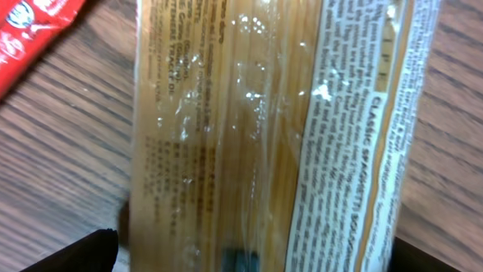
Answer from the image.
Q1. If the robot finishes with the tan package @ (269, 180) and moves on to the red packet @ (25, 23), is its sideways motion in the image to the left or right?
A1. left

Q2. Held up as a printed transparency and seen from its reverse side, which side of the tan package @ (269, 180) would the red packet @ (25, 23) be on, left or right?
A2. right

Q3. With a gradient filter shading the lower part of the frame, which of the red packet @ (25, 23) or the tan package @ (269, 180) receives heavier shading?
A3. the tan package

